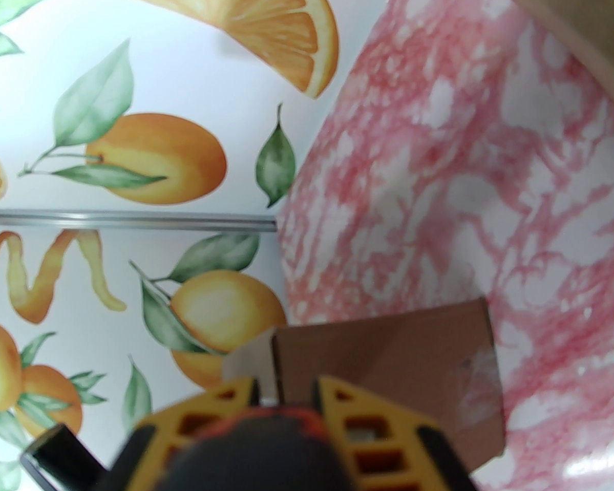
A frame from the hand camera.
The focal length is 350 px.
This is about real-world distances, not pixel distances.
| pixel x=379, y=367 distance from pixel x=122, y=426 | 62 cm |
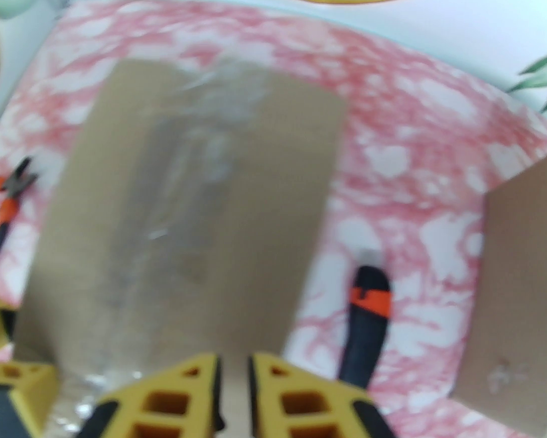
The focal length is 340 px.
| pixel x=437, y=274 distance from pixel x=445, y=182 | 10 cm |
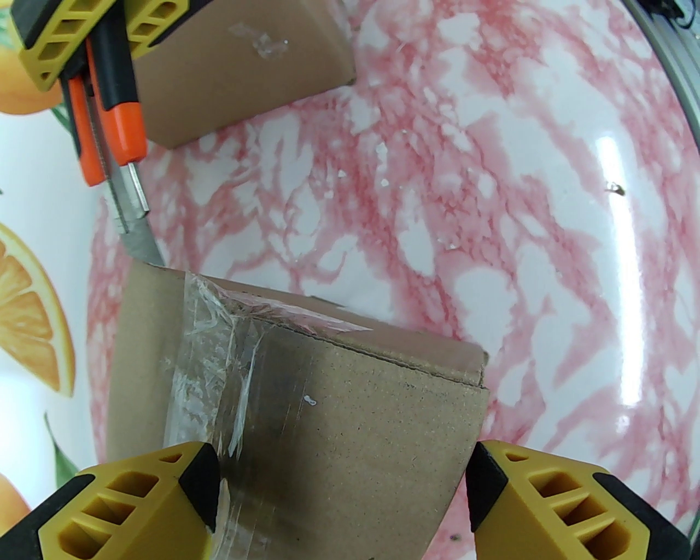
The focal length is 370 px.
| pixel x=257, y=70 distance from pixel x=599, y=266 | 30 cm |
